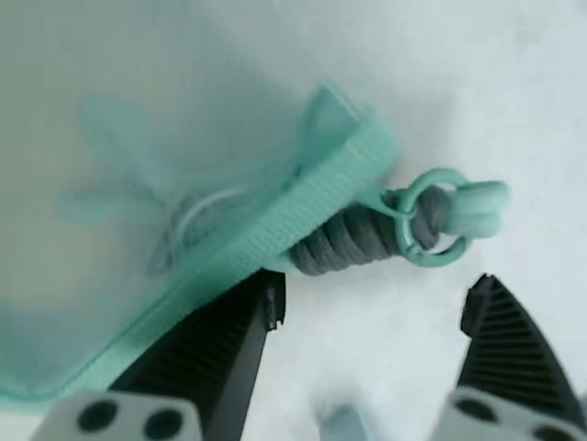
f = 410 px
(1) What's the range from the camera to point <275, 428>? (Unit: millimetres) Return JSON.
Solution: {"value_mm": 142}
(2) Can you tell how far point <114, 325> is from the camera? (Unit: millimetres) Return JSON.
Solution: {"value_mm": 126}
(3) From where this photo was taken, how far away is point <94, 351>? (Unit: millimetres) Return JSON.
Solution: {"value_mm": 129}
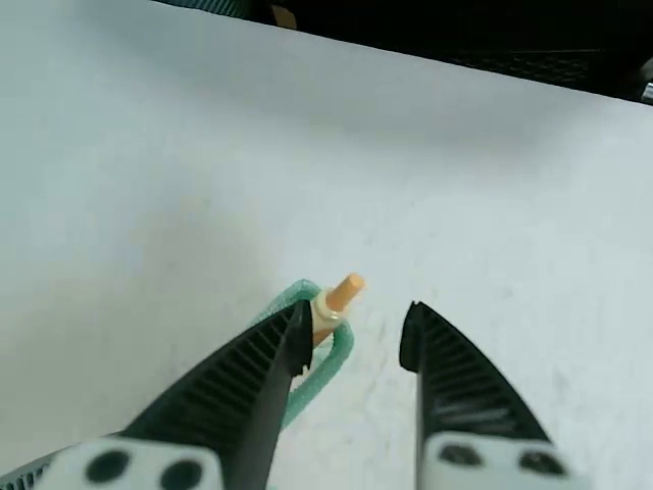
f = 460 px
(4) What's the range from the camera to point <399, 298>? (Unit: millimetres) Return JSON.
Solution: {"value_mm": 339}
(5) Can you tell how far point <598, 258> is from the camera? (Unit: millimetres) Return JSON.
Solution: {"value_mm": 342}
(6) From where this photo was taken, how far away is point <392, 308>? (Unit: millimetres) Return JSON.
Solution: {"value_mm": 337}
